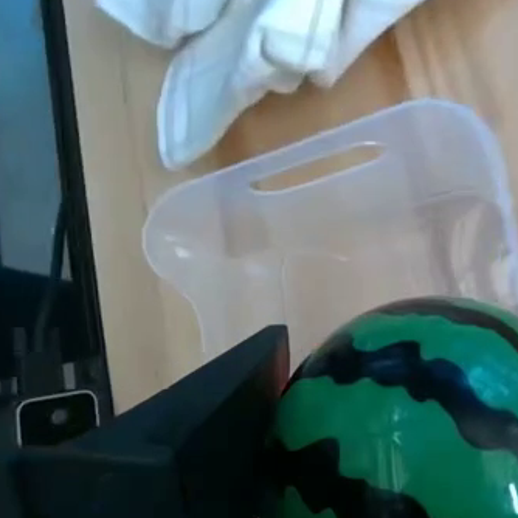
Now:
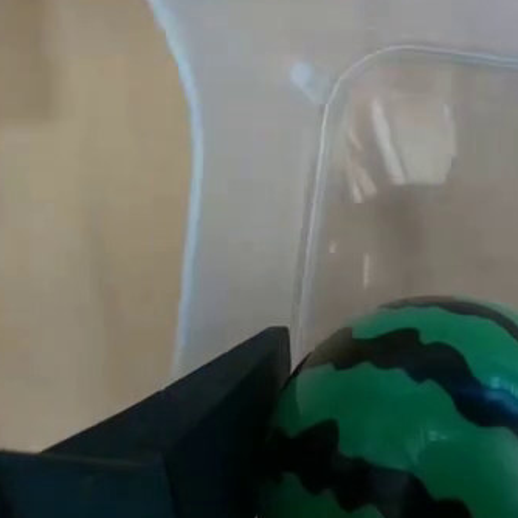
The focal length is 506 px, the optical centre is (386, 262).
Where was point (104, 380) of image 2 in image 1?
hidden
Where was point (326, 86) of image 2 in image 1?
[390, 212]
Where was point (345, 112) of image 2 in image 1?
[401, 224]
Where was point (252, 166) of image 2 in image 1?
[357, 261]
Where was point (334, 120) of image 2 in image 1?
[395, 229]
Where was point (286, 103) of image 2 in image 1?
[370, 225]
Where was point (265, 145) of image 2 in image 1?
[362, 248]
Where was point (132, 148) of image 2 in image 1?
[299, 260]
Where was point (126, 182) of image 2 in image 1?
[297, 278]
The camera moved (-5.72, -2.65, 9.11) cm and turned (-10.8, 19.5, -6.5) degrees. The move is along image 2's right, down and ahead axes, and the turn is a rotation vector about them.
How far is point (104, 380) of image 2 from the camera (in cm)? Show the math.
Match in image 1: hidden, so can't triangulate
Estimated depth: about 14.1 cm
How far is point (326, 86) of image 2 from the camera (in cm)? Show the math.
Match in image 1: (390, 212)
Lens distortion: small
With the camera's turn undone = (390, 212) rotated by (10.8, -19.5, 6.5) degrees = (220, 96)
Shift in x = 220 - 326 = -106 px
Pixels from centre = 220 - 386 = -166 px
Depth = (focal length * move right - pixels from centre * move ahead) / shift = (506 * (-5.72) - (-166) * 9.11) / (-106) = (-2894.32 - (-1512.26)) / (-106) = -1382.06 / (-106) = 13.0 cm
